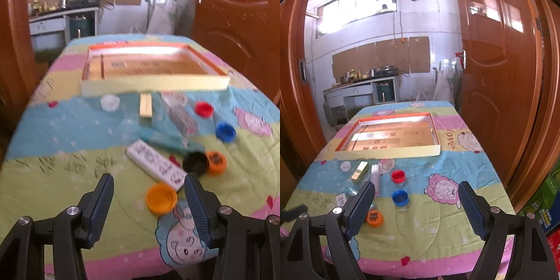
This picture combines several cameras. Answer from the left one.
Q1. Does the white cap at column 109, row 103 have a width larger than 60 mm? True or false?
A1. false

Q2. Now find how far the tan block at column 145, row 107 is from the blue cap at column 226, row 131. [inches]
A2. Straight line: 4.9 in.

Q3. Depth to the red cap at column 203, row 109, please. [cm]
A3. Estimated at 28.0 cm.

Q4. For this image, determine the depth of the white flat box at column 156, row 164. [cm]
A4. 18.5 cm.

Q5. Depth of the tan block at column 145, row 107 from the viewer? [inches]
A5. I'd say 9.8 in.

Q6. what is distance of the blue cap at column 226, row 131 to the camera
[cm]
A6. Approximately 23.5 cm.

